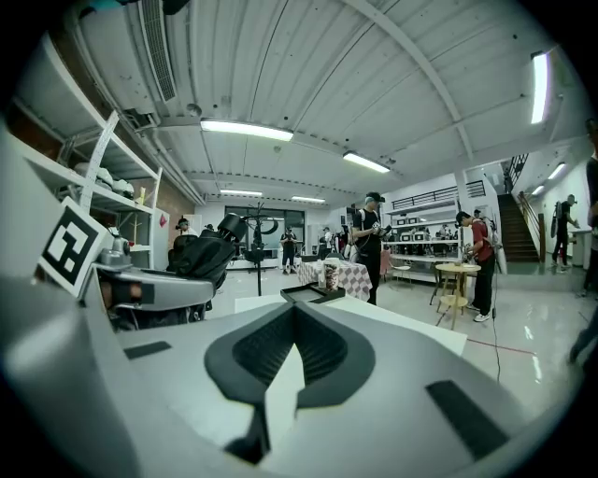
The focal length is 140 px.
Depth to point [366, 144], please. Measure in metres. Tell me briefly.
The picture puts point [366, 144] at a depth of 2.23 metres.
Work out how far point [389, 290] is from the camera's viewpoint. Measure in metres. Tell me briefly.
The scene depth at point [389, 290] is 2.53 metres.
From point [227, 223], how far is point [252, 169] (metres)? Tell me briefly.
The straight-line distance between point [227, 223] and point [252, 169] is 3.63 metres.
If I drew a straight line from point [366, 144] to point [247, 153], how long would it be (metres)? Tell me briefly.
Going straight from point [366, 144] to point [247, 153] covers 2.37 metres.
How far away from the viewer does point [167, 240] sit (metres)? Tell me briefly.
Point [167, 240] sits 1.68 metres from the camera.
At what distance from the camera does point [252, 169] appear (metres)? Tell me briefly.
Point [252, 169] has a depth from the camera of 3.26 metres.
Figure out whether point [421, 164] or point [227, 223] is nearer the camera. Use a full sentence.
Comparing how far point [227, 223] and point [421, 164] are from the camera, the nearer is point [227, 223].
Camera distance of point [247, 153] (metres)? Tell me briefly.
The depth of point [247, 153] is 2.58 metres.
